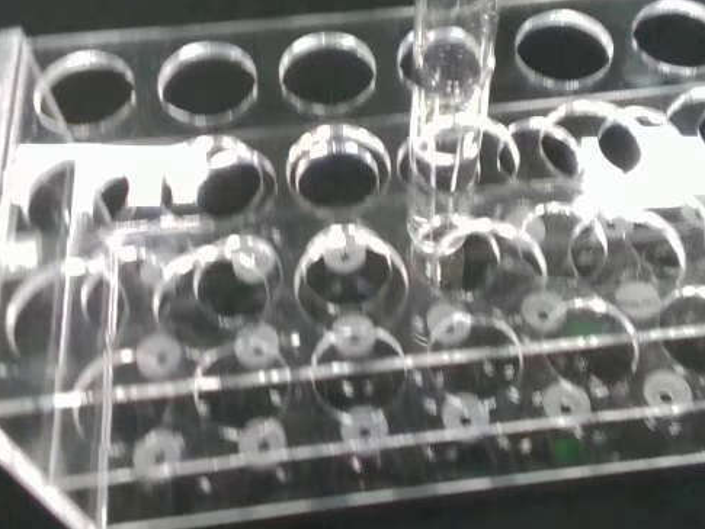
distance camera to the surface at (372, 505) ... 205 mm.
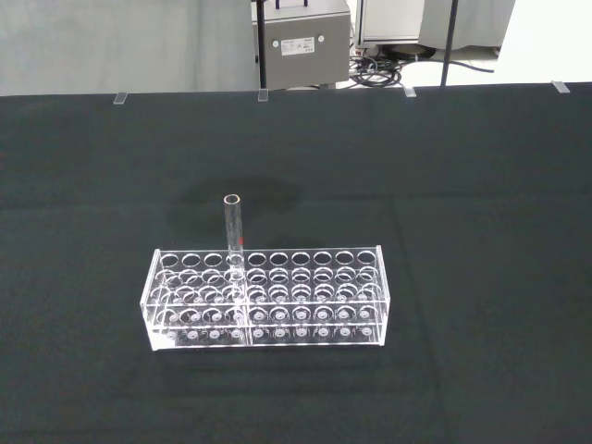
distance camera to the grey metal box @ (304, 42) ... 2173 mm.
